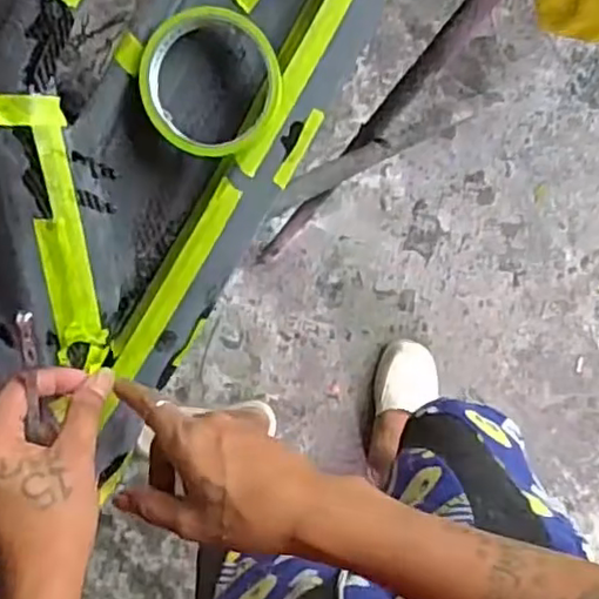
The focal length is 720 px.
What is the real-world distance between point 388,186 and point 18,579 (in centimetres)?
105.1

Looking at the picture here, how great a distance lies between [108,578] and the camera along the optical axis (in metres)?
1.41

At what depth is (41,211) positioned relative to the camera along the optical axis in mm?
463

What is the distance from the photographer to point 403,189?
1.32m

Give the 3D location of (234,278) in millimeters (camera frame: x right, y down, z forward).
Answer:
(-120, -38, 1346)

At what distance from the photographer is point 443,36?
727 mm

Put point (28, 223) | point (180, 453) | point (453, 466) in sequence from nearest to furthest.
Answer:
point (180, 453) < point (28, 223) < point (453, 466)

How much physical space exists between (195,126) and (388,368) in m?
0.90

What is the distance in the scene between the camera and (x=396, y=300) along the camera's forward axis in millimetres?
1338

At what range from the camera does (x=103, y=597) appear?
1.41m

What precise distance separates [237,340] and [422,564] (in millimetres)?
1003

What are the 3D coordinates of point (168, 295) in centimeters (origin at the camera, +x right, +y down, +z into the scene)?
(-8.8, -0.3, 49.3)

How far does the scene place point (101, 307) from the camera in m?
0.50

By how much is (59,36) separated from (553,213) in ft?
3.44

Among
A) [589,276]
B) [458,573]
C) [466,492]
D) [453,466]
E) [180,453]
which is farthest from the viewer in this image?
[589,276]

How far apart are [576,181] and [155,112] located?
3.392 feet

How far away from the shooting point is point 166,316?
0.50 metres

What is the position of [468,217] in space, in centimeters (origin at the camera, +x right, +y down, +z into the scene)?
(31.0, -15.0, 131.4)

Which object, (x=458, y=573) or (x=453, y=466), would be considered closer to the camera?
(x=458, y=573)

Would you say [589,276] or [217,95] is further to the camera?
[589,276]

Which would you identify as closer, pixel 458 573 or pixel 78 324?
pixel 458 573

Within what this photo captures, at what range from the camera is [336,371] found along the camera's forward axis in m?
1.35

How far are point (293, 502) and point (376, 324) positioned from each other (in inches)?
37.48
